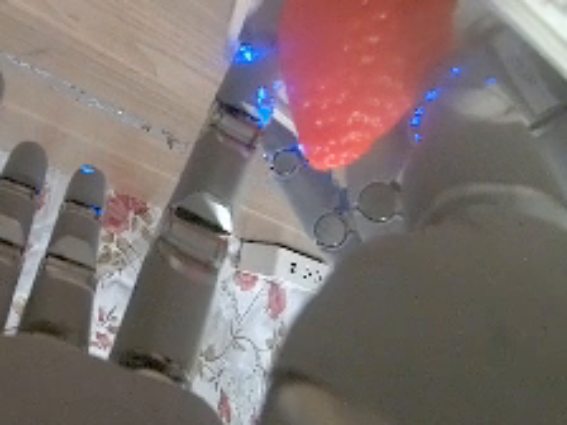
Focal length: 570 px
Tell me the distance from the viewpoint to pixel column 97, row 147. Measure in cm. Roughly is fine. 48 centimetres
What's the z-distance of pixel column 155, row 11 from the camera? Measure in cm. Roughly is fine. 23 centimetres
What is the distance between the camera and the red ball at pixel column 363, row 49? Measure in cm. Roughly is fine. 13 centimetres
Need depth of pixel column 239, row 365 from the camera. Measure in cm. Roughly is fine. 85 centimetres
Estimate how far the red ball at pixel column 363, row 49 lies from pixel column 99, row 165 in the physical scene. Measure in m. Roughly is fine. 0.46 metres
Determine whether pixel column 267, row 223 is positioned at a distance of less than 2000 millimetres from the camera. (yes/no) yes
